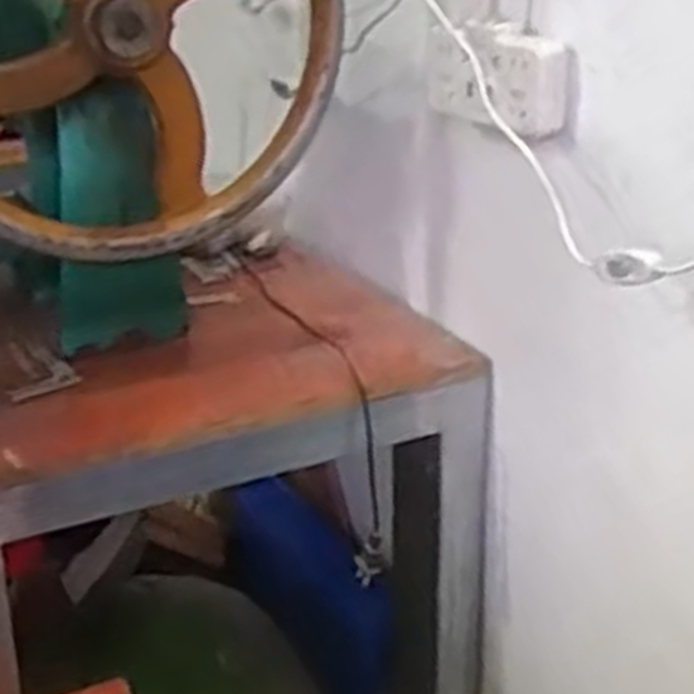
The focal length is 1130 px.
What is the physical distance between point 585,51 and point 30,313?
0.66 meters

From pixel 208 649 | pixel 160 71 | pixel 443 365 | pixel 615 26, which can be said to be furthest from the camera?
pixel 208 649

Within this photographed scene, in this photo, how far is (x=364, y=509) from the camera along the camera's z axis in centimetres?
102.4

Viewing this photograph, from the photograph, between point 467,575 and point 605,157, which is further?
point 467,575

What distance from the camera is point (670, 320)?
0.83m

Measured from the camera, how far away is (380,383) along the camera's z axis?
41.05 inches

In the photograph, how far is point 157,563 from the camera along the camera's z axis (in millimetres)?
1571

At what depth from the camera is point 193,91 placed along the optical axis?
0.93 meters

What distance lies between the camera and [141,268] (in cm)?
108.1

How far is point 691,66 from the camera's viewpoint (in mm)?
766

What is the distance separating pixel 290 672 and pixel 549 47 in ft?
2.74

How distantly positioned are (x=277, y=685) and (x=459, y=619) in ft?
1.04

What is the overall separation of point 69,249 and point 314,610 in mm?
576

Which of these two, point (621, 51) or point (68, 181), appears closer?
point (621, 51)

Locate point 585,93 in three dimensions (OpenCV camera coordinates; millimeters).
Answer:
(182, -194, 849)

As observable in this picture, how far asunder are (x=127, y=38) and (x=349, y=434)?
38.5 centimetres

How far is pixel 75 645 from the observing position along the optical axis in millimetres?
1394

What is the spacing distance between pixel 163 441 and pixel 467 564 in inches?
13.89

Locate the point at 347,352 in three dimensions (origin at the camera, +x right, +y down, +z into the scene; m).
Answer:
(0.001, 0.005, 1.071)

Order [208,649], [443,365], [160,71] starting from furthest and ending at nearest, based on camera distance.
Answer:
[208,649] → [443,365] → [160,71]

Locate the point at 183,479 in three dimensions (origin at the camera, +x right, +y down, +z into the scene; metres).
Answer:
(-0.133, 0.107, 0.925)

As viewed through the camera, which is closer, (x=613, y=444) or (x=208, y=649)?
(x=613, y=444)

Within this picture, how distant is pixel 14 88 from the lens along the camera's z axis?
0.87 metres
